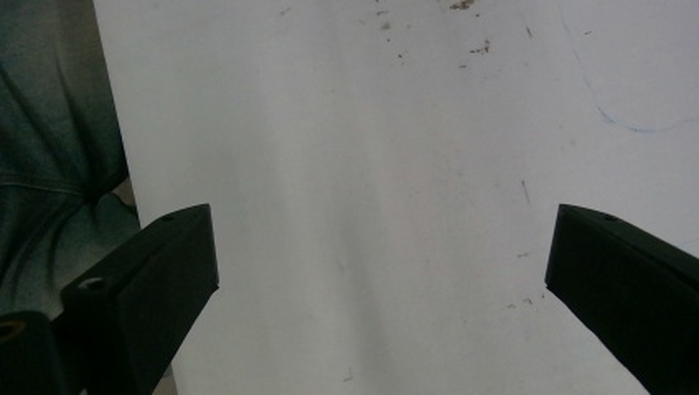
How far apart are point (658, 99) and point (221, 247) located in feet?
0.963

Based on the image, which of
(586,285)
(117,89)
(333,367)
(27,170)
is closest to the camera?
(586,285)

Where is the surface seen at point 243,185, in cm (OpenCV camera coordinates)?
(-6.6, -0.7, 22.3)

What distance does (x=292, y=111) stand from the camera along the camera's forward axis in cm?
22.8

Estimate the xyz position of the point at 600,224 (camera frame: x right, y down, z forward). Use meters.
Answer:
(0.057, 0.006, 0.080)

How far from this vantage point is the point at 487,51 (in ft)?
0.766

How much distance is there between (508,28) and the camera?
0.235 m

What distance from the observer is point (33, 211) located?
0.332 m

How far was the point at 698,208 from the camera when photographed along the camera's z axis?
0.728 ft

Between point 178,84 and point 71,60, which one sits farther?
point 71,60

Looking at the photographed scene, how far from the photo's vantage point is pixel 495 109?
0.229m

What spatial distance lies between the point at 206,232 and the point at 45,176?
0.367 metres

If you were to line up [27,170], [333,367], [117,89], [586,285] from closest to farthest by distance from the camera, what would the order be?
[586,285] < [333,367] < [117,89] < [27,170]

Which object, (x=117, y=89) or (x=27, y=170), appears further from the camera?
(x=27, y=170)

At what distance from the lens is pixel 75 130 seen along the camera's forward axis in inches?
14.50

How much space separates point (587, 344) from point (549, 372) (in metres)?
0.029

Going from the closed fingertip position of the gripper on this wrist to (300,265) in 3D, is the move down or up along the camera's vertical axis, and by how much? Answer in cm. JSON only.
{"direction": "down", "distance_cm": 3.5}

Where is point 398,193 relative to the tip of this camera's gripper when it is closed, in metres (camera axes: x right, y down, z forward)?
(0.022, -0.009, 0.110)

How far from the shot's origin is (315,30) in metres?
0.235

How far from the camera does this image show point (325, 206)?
22.1cm

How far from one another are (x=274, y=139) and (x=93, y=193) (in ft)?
0.939

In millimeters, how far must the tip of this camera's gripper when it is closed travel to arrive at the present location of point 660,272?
68

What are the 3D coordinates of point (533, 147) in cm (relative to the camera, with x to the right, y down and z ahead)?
(11.7, -3.2, 22.6)

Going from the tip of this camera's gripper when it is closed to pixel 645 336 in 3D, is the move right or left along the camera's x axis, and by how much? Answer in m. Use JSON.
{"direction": "right", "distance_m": 0.049}

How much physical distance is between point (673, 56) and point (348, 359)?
285 millimetres

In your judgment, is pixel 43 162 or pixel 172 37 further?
pixel 43 162
